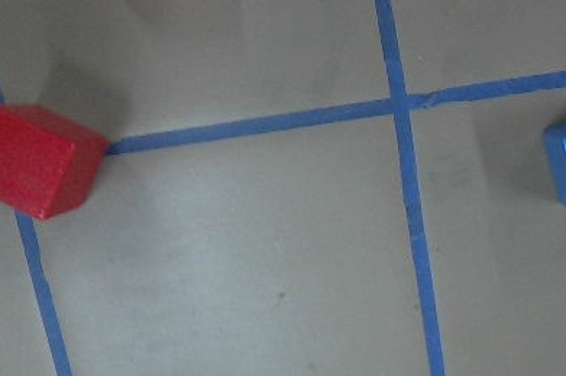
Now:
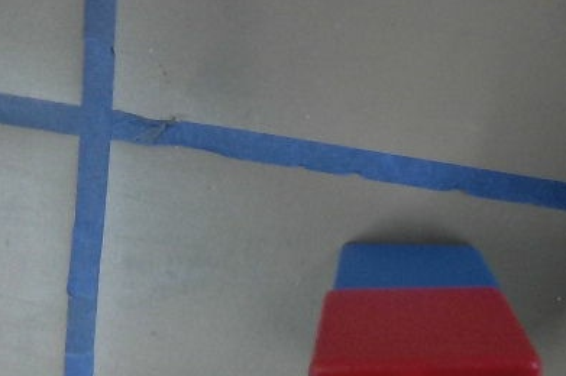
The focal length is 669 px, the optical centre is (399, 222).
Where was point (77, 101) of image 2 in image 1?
[388, 95]
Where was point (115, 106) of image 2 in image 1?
[407, 92]
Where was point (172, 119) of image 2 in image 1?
[438, 89]
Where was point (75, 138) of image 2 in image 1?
[391, 115]
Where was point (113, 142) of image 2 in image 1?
[411, 111]
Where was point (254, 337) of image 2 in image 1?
[508, 198]
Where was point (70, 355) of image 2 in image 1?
[412, 238]
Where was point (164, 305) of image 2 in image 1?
[456, 194]
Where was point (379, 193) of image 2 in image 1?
[555, 95]
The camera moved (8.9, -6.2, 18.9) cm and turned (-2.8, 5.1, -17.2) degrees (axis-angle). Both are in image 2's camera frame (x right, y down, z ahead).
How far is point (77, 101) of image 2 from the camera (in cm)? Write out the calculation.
Match in image 1: (388, 95)
Lens distortion: small
With the camera's turn undone = (388, 95) rotated by (2.8, -5.1, 17.2) degrees = (372, 54)
Shift in x = 372 - 77 = 295 px
Pixels from centre = 372 - 399 = -27 px
Depth = (focal length * move right - pixels from centre * move ahead) / shift = (669 * 8.9 - (-27) * 18.9) / 295 = (5954.1 - (-510.3)) / 295 = 6464.4 / 295 = 21.9 cm
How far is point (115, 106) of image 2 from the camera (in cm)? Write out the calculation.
Match in image 1: (407, 92)
Lens distortion: small
With the camera's turn undone = (407, 92) rotated by (2.8, -5.1, 17.2) degrees = (391, 58)
Shift in x = 391 - 115 = 276 px
Pixels from centre = 391 - 399 = -8 px
Depth = (focal length * move right - pixels from centre * move ahead) / shift = (669 * 8.9 - (-8) * 18.9) / 276 = (5954.1 - (-151.2)) / 276 = 6105.3 / 276 = 22.1 cm
